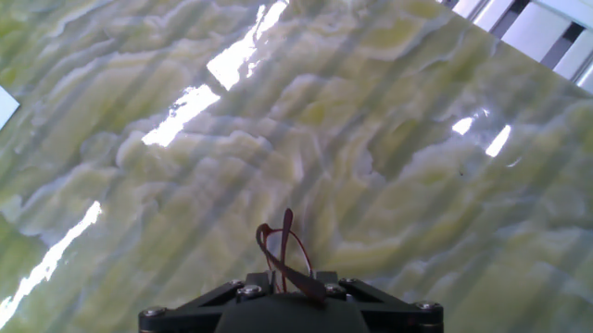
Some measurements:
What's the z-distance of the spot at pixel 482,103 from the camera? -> 11.2 in or so.
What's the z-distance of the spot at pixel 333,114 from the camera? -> 11.9 in or so.
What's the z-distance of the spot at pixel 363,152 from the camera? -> 11.5 in or so.
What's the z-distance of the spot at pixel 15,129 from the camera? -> 13.8 in or so.
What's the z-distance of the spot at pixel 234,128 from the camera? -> 12.4 in or so.
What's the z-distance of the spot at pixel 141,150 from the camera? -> 12.8 in or so.
